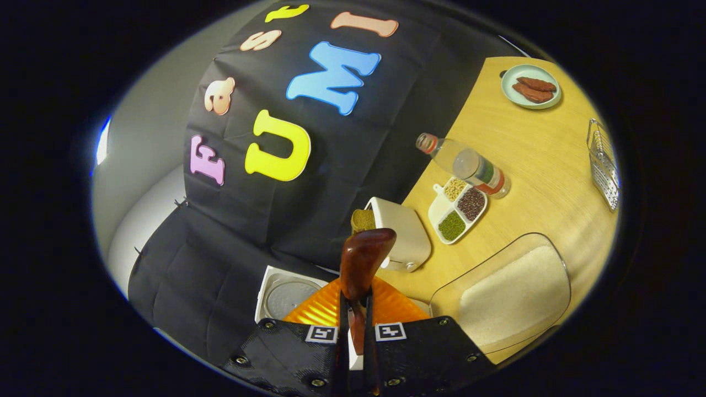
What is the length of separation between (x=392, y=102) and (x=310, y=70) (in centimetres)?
40.3

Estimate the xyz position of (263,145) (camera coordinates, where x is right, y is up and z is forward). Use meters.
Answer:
(-0.438, 0.306, 0.746)

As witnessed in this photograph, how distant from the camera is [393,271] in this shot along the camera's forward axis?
60.8 centimetres

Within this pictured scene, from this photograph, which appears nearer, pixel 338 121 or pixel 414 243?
pixel 414 243

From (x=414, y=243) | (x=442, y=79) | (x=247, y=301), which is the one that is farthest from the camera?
(x=247, y=301)

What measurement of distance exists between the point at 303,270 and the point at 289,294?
2.010 ft

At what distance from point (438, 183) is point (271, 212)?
2.833 feet

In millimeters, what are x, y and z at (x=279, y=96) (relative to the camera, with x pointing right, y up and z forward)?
(-336, 538, 618)

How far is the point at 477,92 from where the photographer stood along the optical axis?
0.395 metres

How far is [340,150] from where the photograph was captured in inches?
29.95

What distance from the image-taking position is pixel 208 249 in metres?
0.820

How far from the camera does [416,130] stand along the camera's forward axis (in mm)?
690

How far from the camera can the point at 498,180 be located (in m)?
0.260

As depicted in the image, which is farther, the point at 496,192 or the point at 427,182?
the point at 427,182

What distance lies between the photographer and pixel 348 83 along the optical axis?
23.21 inches

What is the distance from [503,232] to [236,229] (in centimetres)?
137.7

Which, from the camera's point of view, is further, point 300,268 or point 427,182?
point 300,268

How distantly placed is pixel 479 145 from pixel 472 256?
1.133 ft

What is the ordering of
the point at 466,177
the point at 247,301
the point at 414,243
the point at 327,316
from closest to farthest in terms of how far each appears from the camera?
the point at 327,316
the point at 466,177
the point at 414,243
the point at 247,301

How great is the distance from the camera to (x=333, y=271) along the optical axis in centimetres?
110.7

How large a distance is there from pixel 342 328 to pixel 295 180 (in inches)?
32.99

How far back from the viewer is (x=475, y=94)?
0.407 metres

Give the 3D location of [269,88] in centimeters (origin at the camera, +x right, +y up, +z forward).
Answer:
(-39.3, 59.5, 58.9)
